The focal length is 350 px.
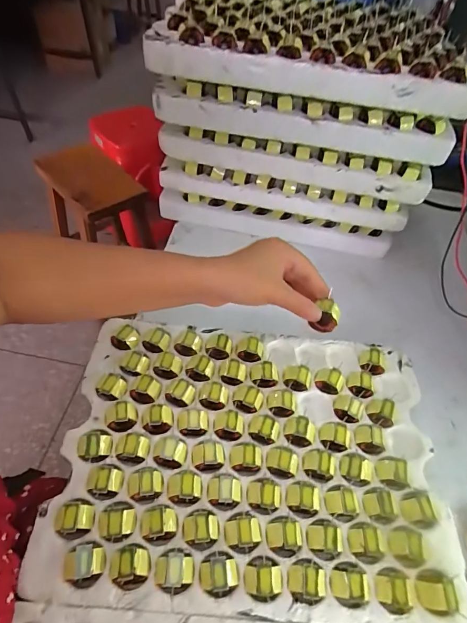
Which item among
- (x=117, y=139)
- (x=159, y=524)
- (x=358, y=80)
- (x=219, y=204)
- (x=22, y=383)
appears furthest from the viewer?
(x=117, y=139)

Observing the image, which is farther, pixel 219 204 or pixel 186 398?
pixel 219 204

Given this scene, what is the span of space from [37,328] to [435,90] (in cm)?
133.8

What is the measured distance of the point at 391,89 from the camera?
0.408 m

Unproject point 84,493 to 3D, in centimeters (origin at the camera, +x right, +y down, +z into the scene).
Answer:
(-13.8, 16.9, 30.2)

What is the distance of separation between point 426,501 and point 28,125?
2736mm

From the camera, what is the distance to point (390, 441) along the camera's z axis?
1.240 ft

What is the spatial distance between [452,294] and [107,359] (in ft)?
1.566

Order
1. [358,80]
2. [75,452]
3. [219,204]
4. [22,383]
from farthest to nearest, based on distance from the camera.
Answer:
[22,383]
[219,204]
[358,80]
[75,452]

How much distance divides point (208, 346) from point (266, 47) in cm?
33.9

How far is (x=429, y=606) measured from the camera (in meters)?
0.270

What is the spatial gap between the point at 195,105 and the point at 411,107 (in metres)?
0.255

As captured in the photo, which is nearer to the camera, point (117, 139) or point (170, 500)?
point (170, 500)

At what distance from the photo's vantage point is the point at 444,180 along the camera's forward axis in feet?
2.289

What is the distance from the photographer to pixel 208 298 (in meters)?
0.327

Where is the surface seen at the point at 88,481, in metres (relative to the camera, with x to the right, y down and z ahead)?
(-0.136, 0.159, 0.305)

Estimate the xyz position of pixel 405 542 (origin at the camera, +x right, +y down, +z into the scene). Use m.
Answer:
(0.154, 0.208, 0.295)

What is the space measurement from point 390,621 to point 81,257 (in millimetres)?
389

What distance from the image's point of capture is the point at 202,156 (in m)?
0.524

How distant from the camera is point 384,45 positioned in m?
0.431

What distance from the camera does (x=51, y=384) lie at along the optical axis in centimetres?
116.2

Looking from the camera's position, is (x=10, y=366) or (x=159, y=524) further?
(x=10, y=366)

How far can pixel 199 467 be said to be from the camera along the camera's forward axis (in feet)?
1.090
